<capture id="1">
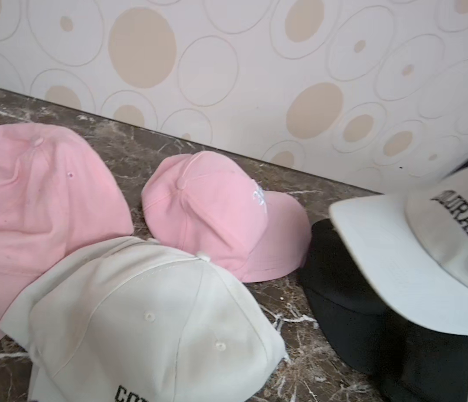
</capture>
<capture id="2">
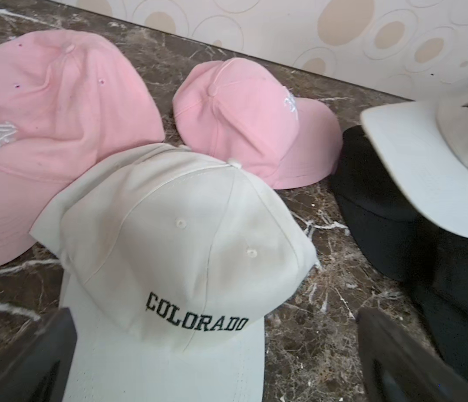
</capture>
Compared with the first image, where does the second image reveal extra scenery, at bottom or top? Bottom
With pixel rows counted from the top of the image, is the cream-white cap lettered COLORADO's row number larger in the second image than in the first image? No
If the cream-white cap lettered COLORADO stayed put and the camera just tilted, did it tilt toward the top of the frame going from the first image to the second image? No
